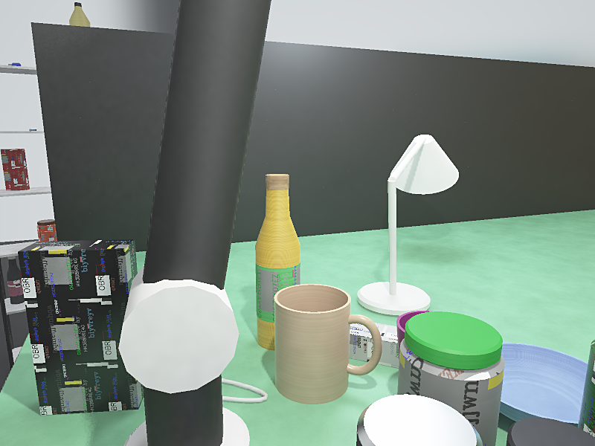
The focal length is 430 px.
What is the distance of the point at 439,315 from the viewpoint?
364mm

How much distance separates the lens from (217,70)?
0.908ft

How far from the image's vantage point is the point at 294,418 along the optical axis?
1.428ft

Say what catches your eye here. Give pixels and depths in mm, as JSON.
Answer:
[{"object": "bottle", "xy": [274, 256], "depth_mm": 542}, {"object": "box", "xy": [79, 323], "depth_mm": 422}, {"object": "mug", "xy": [317, 343], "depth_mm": 443}, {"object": "jar", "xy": [454, 366], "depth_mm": 307}]

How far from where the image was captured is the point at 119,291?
1.376 feet

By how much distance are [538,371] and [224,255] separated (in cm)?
40.9

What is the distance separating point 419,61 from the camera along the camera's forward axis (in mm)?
1206

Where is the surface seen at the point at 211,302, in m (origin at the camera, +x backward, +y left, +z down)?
(-0.294, 0.059, 0.054)

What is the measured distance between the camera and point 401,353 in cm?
34.2

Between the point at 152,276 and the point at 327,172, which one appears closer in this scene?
the point at 152,276

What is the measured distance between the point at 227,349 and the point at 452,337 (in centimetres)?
16.9

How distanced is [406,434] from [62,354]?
1.135 ft

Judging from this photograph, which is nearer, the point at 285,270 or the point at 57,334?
the point at 57,334

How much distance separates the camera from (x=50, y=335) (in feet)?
1.38

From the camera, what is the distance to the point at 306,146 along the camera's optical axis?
3.719 ft

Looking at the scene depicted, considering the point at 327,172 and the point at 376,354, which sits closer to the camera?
the point at 376,354

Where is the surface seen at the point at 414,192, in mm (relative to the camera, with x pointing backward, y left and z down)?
(-911, -250, -64)

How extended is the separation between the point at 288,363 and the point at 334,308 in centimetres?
9.0
